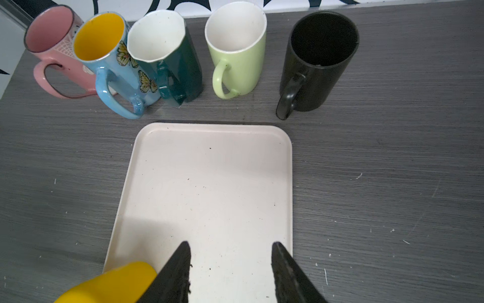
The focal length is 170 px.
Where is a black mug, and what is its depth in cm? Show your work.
Pixel: (323, 42)
Endpoints: (286, 51), (336, 82)
Size in the image = √((336 − 286)² + (82 − 51)²) = 59 px
True size ≈ 7.6 cm
Depth = focal length × true size ÷ size in the image = 170 × 7.6 ÷ 59 = 21.9 cm
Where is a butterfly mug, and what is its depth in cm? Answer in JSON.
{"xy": [99, 47], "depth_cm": 27.3}
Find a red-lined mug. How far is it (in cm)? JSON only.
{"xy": [53, 28], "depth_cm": 28.2}
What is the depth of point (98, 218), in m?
0.29
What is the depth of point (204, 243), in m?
0.25
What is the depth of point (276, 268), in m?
0.09
